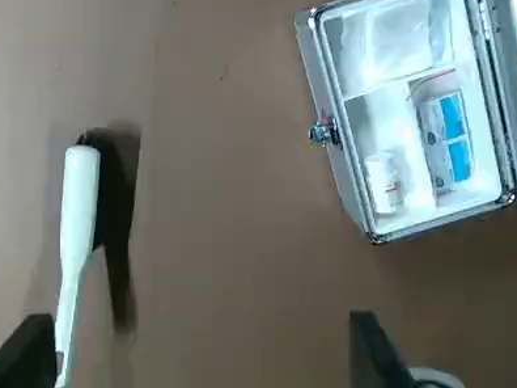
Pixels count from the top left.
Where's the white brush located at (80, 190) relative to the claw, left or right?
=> left
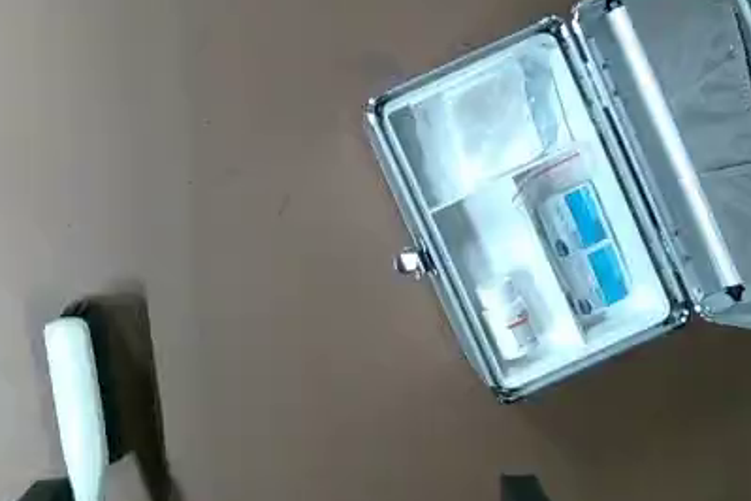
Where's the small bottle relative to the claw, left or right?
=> right
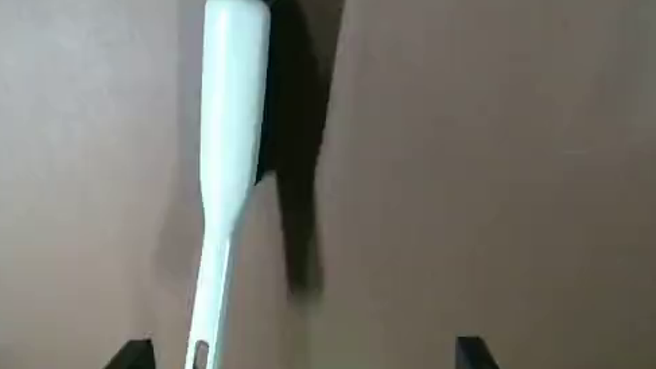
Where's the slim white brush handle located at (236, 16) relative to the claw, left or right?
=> left
